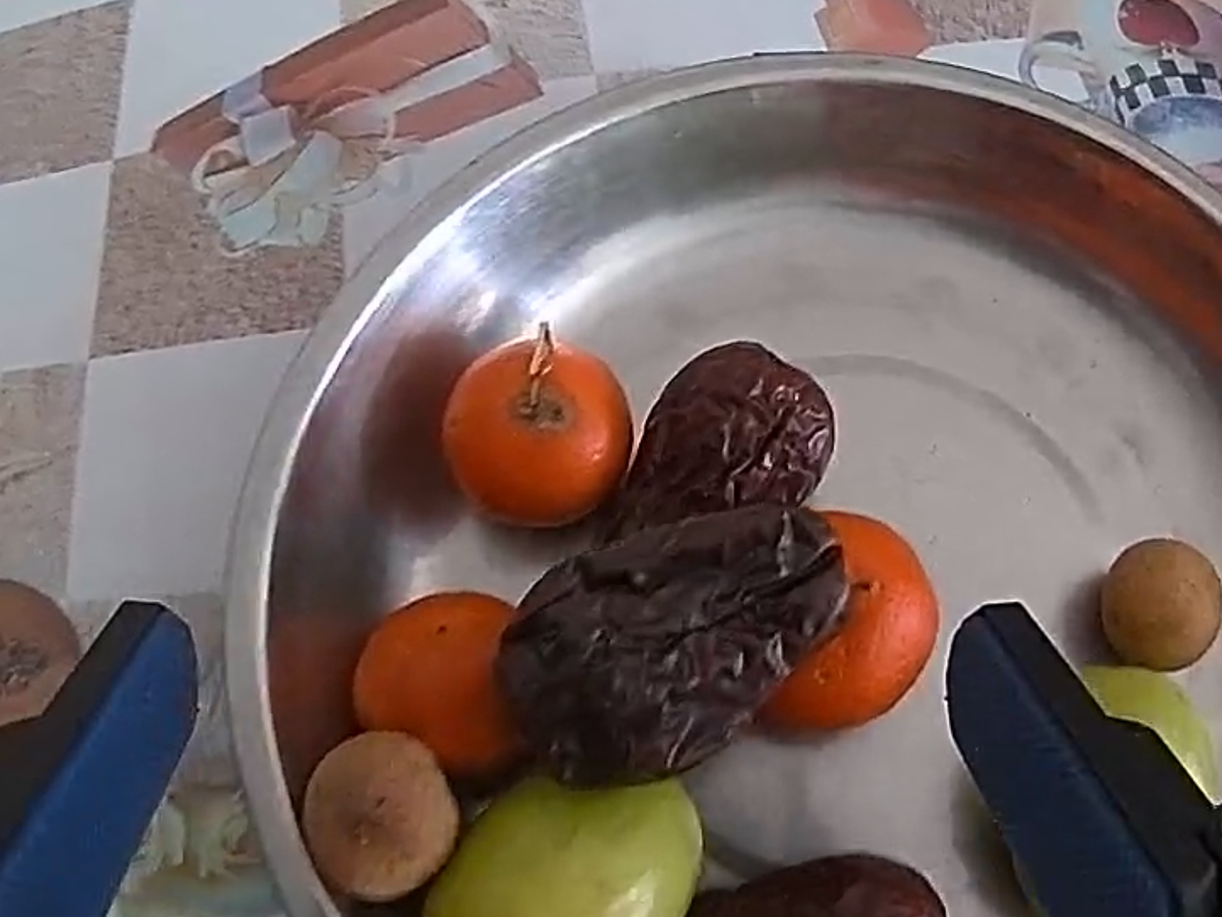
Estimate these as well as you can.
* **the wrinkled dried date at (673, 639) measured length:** 5.3 cm
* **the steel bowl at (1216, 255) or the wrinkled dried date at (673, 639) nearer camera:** the wrinkled dried date
